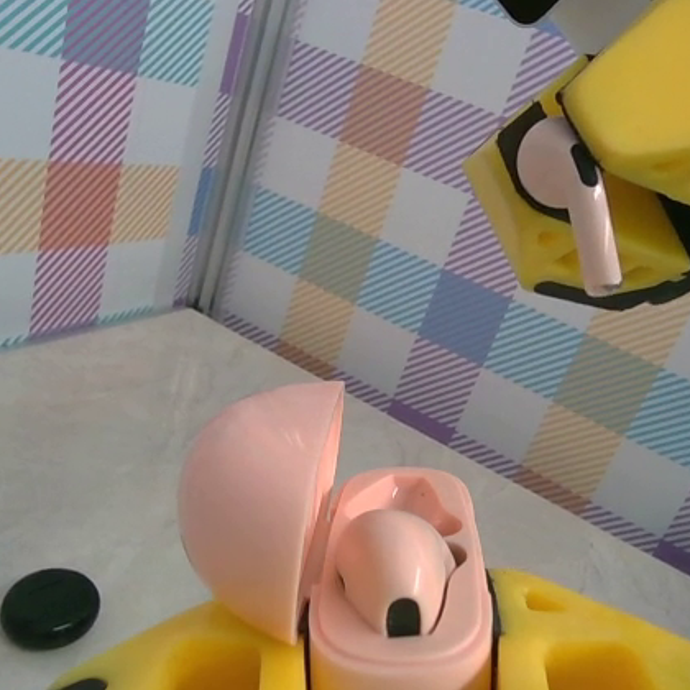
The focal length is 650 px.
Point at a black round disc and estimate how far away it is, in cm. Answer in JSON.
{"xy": [48, 608], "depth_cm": 34.8}
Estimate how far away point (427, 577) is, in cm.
6.5
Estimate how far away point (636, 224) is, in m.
0.137
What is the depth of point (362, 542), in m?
0.068
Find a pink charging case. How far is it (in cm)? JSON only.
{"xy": [396, 661], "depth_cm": 6.0}
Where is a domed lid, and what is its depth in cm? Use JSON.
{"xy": [258, 505], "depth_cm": 6.3}
